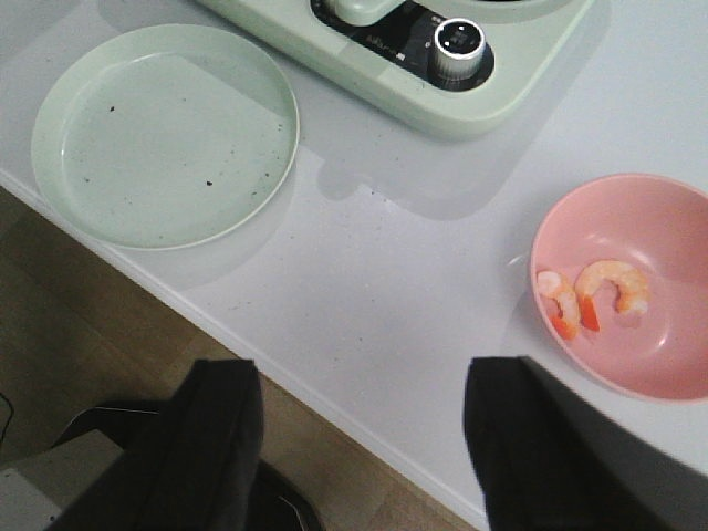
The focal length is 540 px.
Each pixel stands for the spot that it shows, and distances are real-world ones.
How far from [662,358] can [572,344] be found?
52 mm

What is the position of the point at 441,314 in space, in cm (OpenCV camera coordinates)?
(6.1, 4.1, 36.1)

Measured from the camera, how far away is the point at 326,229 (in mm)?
381

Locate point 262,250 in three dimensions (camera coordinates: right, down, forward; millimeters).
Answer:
(-61, -1, 375)

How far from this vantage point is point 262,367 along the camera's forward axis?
349 mm

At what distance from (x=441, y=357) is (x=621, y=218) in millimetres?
145

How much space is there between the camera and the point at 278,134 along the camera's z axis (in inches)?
15.81

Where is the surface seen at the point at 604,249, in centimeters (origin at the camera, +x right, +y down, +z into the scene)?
(16.8, -0.2, 36.3)

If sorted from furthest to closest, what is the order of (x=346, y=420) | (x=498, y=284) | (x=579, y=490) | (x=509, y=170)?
(x=509, y=170) → (x=498, y=284) → (x=346, y=420) → (x=579, y=490)

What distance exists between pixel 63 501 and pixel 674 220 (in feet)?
2.489

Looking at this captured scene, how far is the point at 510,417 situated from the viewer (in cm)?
9.4

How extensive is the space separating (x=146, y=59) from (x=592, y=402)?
403 mm

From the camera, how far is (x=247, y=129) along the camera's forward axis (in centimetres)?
40.3

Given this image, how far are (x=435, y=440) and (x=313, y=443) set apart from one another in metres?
0.796

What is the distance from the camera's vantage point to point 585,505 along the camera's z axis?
0.076m

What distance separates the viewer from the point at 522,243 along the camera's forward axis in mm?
380

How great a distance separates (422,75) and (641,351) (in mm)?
222

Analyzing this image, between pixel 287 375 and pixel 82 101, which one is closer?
pixel 287 375

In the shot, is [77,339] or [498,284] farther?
[77,339]

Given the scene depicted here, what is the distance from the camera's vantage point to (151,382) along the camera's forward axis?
1.130 metres

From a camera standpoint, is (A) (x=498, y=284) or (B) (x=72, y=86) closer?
(A) (x=498, y=284)

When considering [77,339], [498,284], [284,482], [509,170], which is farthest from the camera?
[77,339]

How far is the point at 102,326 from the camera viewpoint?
117.6 centimetres
